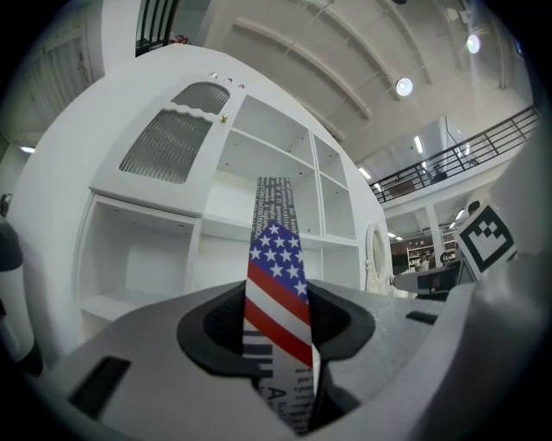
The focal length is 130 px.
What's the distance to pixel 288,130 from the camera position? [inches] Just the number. 26.3
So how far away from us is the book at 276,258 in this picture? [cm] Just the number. 10.5
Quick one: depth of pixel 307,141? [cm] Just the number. 64.6
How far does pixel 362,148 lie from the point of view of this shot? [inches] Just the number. 169.1
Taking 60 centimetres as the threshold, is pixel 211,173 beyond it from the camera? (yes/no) No.
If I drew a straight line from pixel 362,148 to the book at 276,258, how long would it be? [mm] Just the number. 6180
